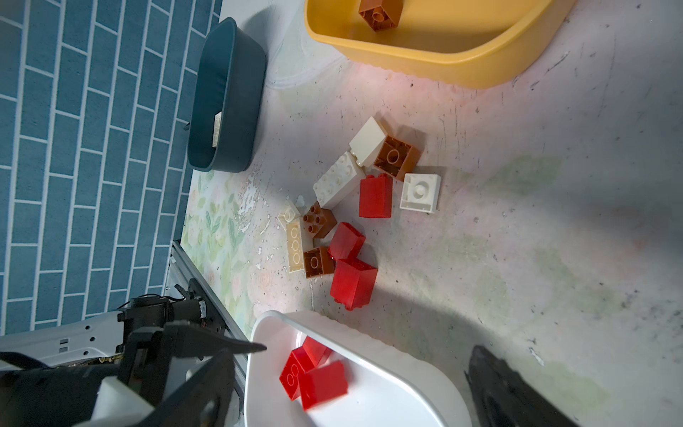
- To push the dark teal rounded plastic tub seen at (231, 74) off the farther of the photo's left and right edges, which side of it do I poke, left or right? Format: JSON
- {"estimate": "left"}
- Suppose you tipped the photo onto its side so its top edge faced right. Which of the cream oblong plastic brick seen at (342, 177) or the red lego seen at (354, 273) would sit nearer the left edge? Format: JSON
- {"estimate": "the red lego"}
